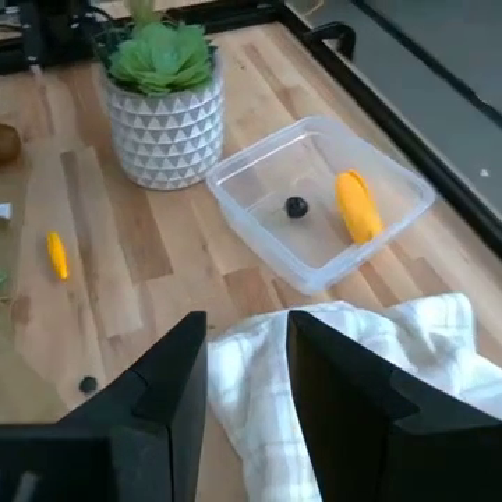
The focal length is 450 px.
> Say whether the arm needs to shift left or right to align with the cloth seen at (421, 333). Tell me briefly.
Should be right.
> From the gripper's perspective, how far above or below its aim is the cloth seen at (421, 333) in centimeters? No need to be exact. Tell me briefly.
14 cm down.
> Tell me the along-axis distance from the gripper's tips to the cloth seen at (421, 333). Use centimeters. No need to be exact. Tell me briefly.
Roughly 23 cm ahead of the tips.
